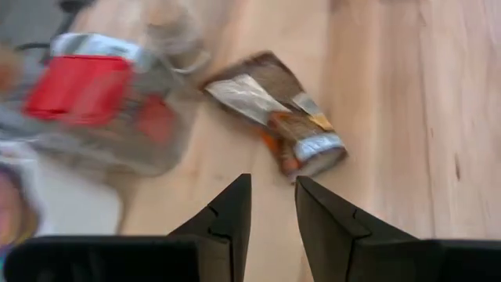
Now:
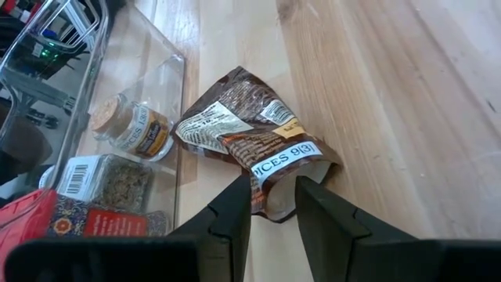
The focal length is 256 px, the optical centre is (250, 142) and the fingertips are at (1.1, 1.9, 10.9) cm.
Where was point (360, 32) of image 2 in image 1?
[382, 52]
